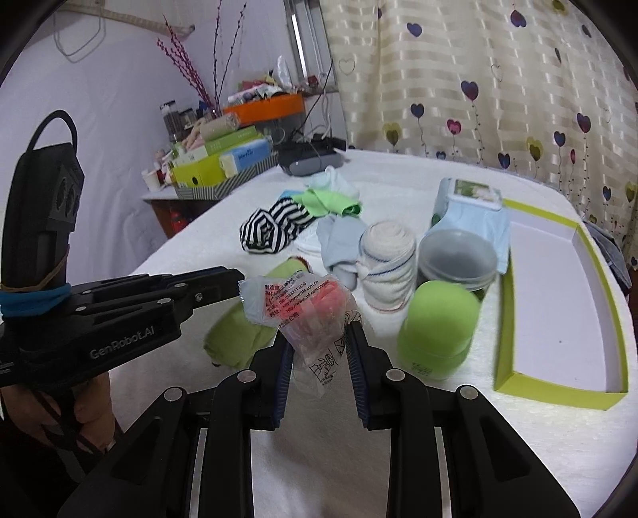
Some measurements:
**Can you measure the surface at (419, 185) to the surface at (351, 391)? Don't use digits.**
Thirty-eight centimetres.

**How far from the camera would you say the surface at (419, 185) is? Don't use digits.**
Forty-one centimetres.

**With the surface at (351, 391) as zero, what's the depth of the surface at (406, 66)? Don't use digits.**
Thirty-two centimetres.

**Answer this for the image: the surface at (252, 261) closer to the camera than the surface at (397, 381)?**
No.

